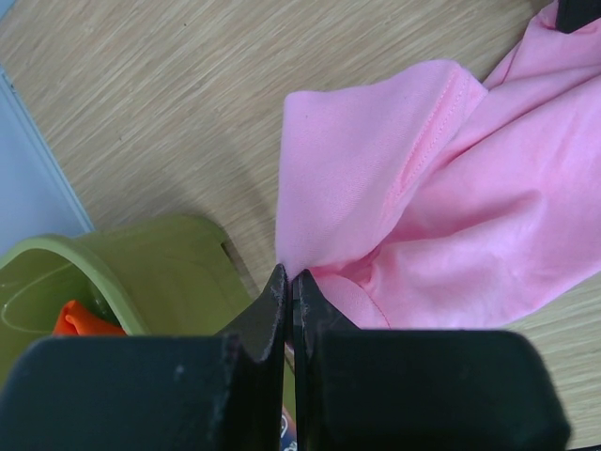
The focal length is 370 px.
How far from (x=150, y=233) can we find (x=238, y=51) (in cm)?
19.5

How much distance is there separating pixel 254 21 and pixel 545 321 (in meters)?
0.386

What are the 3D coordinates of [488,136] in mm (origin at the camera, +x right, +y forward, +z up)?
(144, 282, 70)

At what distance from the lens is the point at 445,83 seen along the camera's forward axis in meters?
0.152

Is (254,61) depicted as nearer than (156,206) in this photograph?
Yes

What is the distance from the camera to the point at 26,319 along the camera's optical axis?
0.420 metres

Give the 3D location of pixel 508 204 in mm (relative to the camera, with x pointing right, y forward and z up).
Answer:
(163, 287, 18)

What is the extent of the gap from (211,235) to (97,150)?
19.2cm

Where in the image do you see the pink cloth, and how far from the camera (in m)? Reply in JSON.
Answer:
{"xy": [394, 178], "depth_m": 0.156}

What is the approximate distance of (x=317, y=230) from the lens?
0.146m

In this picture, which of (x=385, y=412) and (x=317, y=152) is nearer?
(x=385, y=412)

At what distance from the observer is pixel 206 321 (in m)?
0.325

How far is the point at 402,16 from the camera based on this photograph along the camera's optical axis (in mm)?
307

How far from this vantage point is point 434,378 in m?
0.032

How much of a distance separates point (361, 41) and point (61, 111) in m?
0.371

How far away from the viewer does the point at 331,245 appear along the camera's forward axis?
149 millimetres

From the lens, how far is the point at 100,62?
0.414 metres

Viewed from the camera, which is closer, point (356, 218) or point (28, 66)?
point (356, 218)
